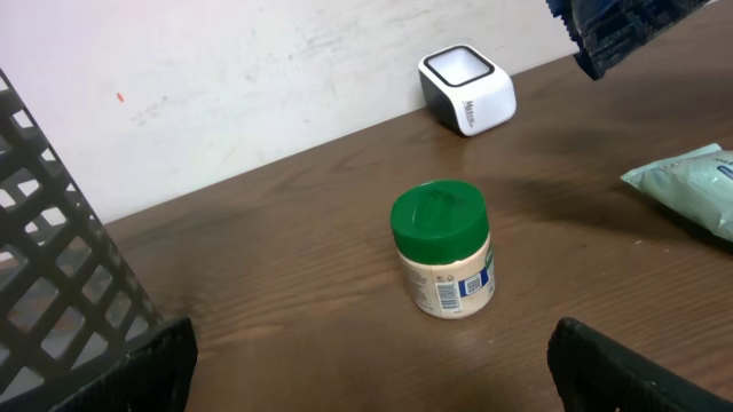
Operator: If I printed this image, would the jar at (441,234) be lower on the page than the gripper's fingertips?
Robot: No.
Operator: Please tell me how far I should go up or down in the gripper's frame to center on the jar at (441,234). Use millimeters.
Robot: The gripper's vertical error to the jar at (441,234), expressed in its own frame, is 47 mm down.
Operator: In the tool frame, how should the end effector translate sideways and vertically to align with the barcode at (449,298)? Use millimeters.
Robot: It's 57 mm to the right and 101 mm down in the gripper's frame.
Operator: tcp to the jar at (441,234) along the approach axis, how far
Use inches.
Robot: About 5.3 in, forward only.
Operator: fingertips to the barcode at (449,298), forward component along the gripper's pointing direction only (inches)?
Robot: Looks like 5.4 in.
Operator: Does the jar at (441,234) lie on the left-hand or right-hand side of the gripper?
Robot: Going by the photo, right.
